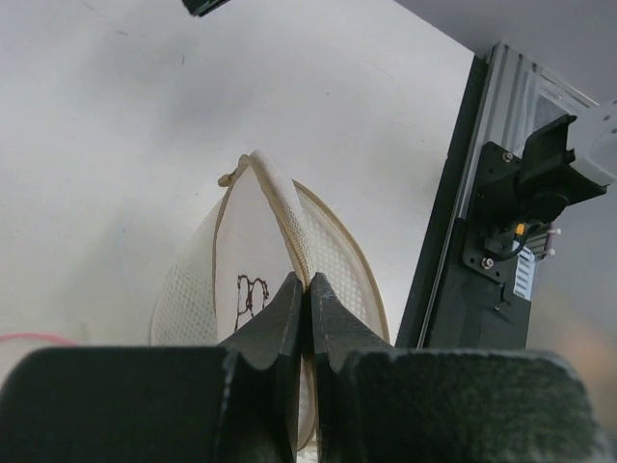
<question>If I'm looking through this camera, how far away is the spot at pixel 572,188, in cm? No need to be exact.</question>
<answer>around 38 centimeters</answer>
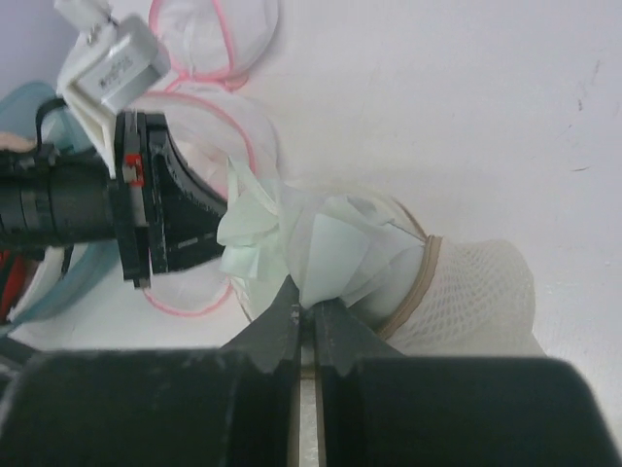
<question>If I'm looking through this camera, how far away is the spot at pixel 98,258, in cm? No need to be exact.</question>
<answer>around 51 centimeters</answer>
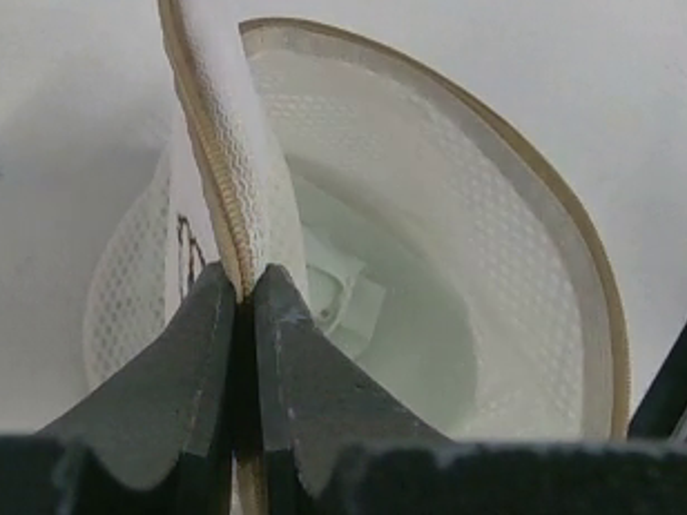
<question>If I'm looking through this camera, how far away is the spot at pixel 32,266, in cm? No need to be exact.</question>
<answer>around 34 centimeters</answer>
